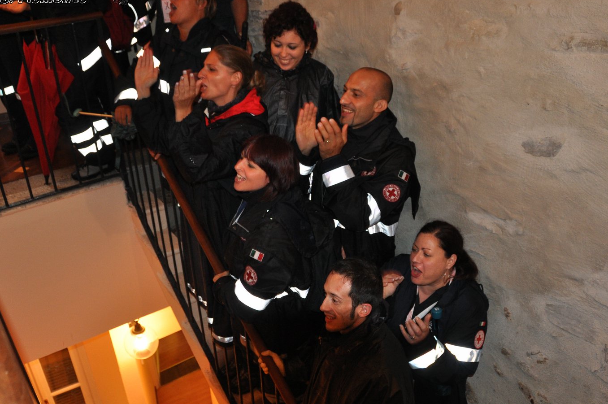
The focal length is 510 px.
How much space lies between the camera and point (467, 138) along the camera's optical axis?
215 cm

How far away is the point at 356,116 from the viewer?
2384mm

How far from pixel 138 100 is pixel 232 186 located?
63cm

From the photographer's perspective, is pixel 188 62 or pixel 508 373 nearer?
pixel 508 373

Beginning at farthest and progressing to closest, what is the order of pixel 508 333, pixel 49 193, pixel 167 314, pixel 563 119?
pixel 167 314, pixel 49 193, pixel 508 333, pixel 563 119

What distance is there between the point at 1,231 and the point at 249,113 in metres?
2.21

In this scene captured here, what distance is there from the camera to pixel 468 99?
2104mm

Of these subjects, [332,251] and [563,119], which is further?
[332,251]

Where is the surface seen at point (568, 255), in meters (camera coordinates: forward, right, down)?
(1.87, 0.98, 0.20)

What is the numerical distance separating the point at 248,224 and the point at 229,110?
2.07 feet

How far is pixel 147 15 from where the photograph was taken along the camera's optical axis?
3.38m

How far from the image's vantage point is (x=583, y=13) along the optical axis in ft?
5.37

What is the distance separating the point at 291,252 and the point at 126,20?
240cm

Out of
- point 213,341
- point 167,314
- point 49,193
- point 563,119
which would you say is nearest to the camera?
point 563,119

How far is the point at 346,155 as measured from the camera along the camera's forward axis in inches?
95.8

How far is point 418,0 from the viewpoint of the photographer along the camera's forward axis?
7.31 ft

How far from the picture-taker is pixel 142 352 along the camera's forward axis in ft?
22.0

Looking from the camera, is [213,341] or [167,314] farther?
[167,314]

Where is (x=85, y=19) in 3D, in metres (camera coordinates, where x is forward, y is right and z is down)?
(3.23, -1.38, -1.15)

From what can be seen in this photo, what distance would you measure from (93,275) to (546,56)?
3510 millimetres

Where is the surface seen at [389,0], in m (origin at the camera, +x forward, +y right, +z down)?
(2.40, 0.40, -0.95)

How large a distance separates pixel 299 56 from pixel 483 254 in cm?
132

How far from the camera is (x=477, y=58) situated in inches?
79.3
